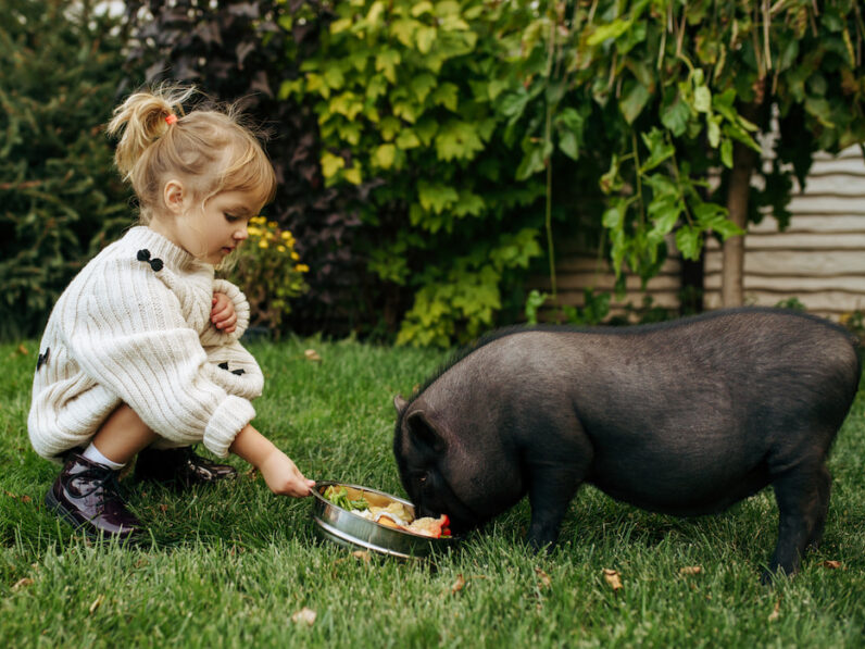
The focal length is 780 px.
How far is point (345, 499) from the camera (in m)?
2.363
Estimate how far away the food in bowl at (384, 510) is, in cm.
234.6
